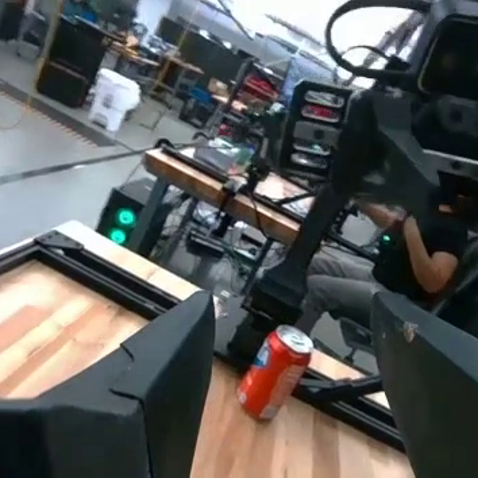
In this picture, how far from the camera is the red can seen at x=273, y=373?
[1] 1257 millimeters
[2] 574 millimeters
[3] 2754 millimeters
2

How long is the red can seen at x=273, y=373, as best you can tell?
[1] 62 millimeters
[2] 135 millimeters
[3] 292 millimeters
2

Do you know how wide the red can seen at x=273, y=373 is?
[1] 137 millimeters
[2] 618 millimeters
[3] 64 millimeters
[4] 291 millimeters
3

